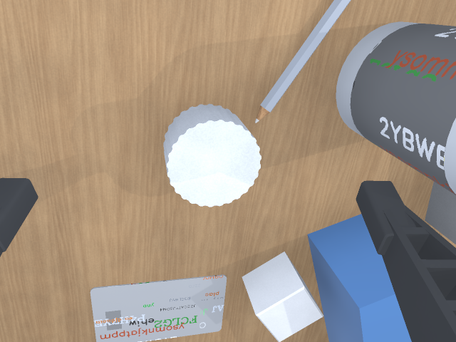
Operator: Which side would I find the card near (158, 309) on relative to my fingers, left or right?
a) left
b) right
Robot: a) left
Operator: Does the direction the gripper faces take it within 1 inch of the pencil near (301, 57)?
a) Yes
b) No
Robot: b) No
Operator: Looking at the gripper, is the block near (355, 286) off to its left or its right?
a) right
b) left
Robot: a) right
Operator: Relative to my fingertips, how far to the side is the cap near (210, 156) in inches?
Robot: 0.1 inches right.
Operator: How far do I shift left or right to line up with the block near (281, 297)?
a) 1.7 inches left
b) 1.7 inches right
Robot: b) 1.7 inches right
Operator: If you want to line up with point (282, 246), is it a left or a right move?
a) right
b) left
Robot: a) right
